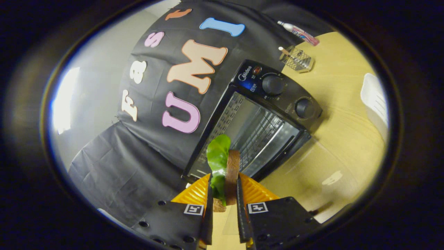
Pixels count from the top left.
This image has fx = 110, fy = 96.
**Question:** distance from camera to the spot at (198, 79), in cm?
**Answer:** roughly 63.8 cm

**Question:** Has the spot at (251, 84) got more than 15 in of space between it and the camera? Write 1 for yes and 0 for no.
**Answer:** 0

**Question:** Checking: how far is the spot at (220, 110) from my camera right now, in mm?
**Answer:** roughly 201 mm

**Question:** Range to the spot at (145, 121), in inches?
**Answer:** roughly 34.5 in

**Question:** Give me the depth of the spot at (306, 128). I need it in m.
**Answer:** roughly 0.185 m

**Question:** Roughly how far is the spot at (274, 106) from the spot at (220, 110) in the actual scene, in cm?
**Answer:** roughly 9.4 cm

